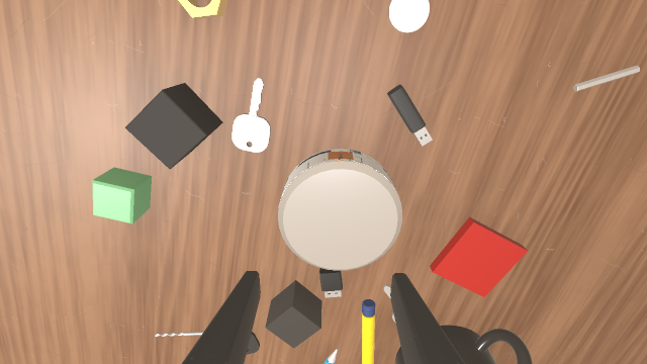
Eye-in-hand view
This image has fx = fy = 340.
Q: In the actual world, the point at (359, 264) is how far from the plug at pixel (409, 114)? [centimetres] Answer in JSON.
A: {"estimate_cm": 10.9}
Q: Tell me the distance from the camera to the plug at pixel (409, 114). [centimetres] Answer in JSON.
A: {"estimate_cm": 22.1}
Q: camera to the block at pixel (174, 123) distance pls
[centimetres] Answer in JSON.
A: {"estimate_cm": 20.2}
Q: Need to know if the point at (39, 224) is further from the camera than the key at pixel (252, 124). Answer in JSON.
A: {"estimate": true}
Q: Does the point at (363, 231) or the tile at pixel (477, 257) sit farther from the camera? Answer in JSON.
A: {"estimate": "tile at pixel (477, 257)"}
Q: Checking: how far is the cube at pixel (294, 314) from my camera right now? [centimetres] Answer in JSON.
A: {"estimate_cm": 26.3}
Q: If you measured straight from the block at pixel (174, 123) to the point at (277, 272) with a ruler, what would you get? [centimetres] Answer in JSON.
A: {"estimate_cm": 14.9}
